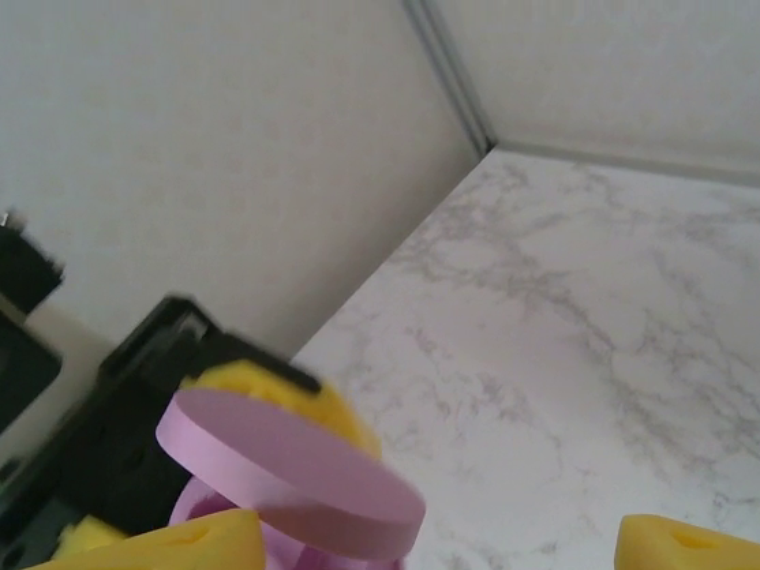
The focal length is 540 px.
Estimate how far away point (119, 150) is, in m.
0.596
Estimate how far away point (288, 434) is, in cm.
11.8
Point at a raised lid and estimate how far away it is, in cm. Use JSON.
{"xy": [287, 471], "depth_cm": 9.7}
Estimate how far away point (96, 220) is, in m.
0.606
